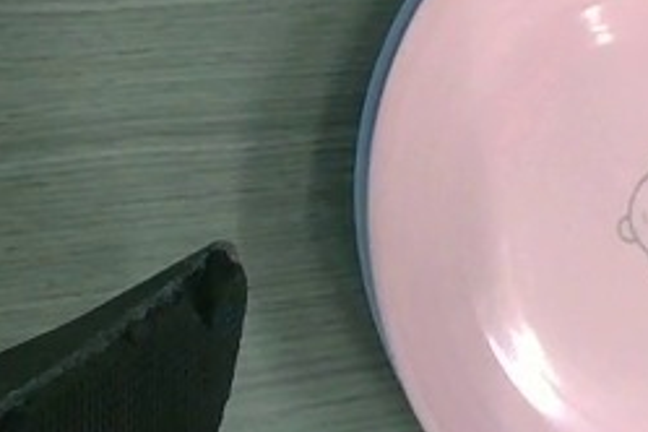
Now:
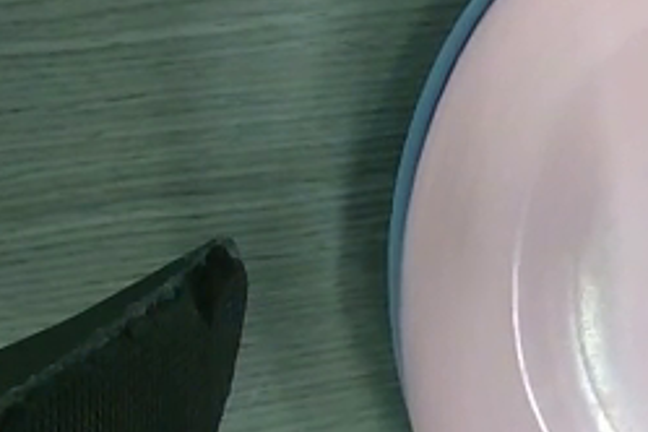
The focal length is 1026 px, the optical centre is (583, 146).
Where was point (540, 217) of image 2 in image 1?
[478, 157]
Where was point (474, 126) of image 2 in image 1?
[426, 73]
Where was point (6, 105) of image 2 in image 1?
[33, 54]
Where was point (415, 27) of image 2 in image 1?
[374, 6]
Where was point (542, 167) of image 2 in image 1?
[480, 116]
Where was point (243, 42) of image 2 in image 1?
[231, 12]
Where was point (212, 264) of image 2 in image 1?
on the gripper
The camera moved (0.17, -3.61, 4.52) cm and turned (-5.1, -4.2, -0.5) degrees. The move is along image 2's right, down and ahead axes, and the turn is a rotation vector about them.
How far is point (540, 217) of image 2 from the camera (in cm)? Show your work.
Same point in image 1: (478, 157)
Lens distortion: small
Corrected for the turn = (478, 157) rotated by (5.1, 4.2, 0.5) degrees = (554, 65)
Disparity in y = 65 - 217 = -152 px
Pixels from centre = 65 - 146 = -81 px
Depth = (focal length * move down - pixels from centre * move ahead) / disparity = (1026 * (-3.61) - (-81) * 4.52) / (-152) = (-3703.86 - (-366.12)) / (-152) = -3337.74 / (-152) = 22.0 cm
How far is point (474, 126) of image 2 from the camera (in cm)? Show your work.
Same point in image 1: (426, 73)
Lens distortion: small
Corrected for the turn = (426, 73) rotated by (5.1, 4.2, 0.5) degrees = (502, -20)
Disparity in y = -20 - 126 = -146 px
Pixels from centre = -20 - 146 = -166 px
Depth = (focal length * move down - pixels from centre * move ahead) / disparity = (1026 * (-3.61) - (-166) * 4.52) / (-146) = (-3703.86 - (-750.32)) / (-146) = -2953.54 / (-146) = 20.2 cm
